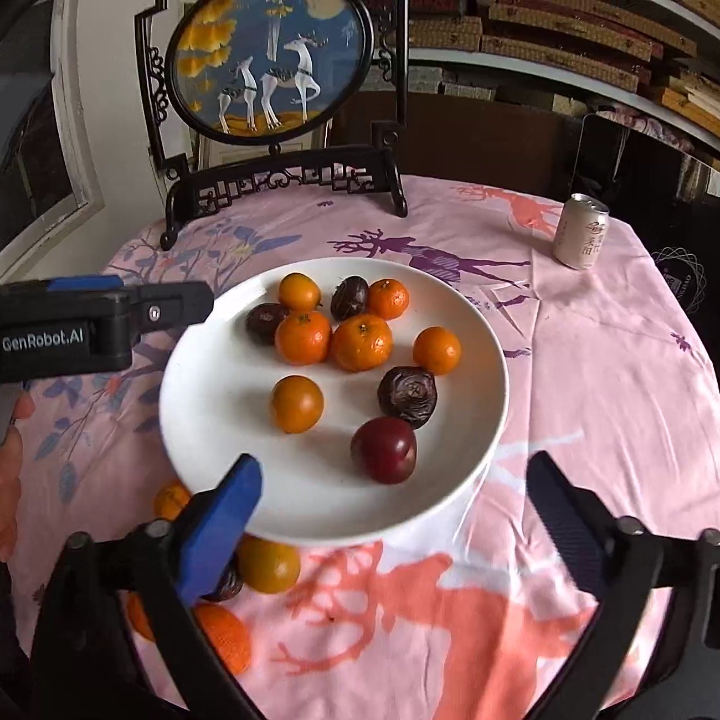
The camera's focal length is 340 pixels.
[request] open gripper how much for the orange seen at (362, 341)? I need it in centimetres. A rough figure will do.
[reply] ~5 cm
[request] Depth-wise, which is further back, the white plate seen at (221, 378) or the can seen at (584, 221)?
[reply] the can
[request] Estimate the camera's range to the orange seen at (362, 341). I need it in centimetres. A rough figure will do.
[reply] ~24 cm
